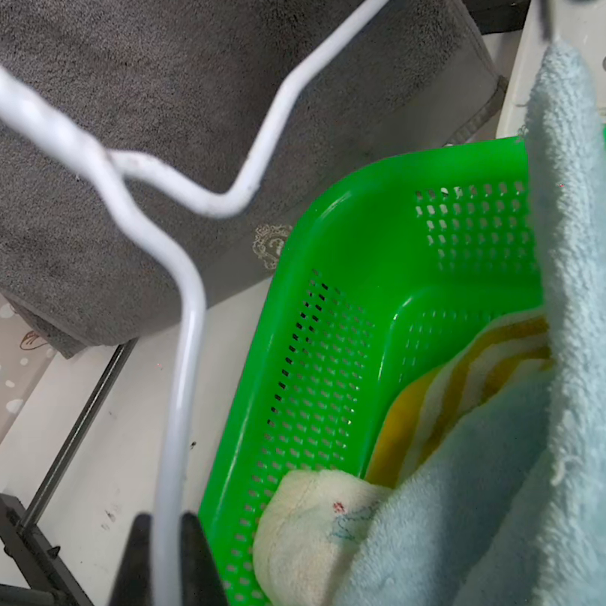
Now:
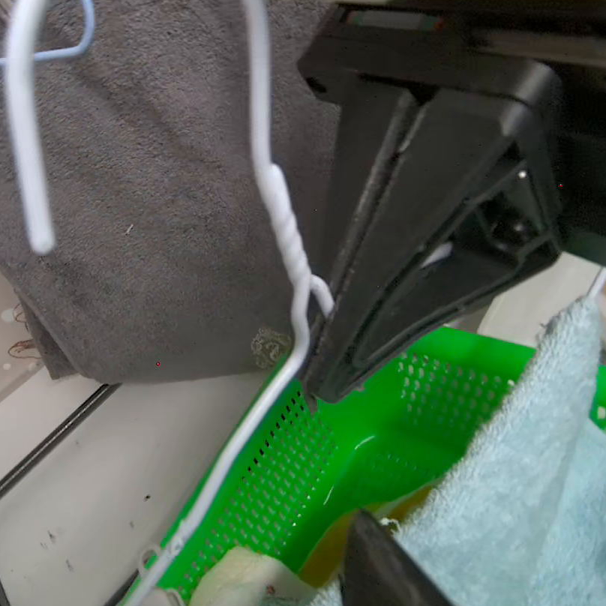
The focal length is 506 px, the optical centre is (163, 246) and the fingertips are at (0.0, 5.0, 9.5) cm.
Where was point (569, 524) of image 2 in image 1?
out of view
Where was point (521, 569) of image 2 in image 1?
out of view
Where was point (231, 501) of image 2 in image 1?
[270, 424]
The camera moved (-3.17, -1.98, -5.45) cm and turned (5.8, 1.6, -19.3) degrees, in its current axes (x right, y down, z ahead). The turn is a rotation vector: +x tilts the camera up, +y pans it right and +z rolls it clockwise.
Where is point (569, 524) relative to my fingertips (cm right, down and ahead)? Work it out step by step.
Match in image 1: out of view, so can't triangulate
Depth ≈ 25.2 cm
Right of the camera ≈ 20.3 cm
Down from the camera ≈ 13.0 cm
From the fingertips = (right, down, depth) − fingertips = (20.3, 13.0, 25.2) − (0.0, 5.0, 9.5) = (20.3, 8.0, 15.7) cm
Is that point where the fingertips would close? no
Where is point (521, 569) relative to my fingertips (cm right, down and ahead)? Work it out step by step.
Match in image 1: out of view, so can't triangulate
Depth ≈ 21.5 cm
Right of the camera ≈ 15.2 cm
Down from the camera ≈ 12.9 cm
From the fingertips = (right, down, depth) − fingertips = (15.2, 12.9, 21.5) − (0.0, 5.0, 9.5) = (15.2, 7.9, 12.0) cm
Is that point where the fingertips would close? no
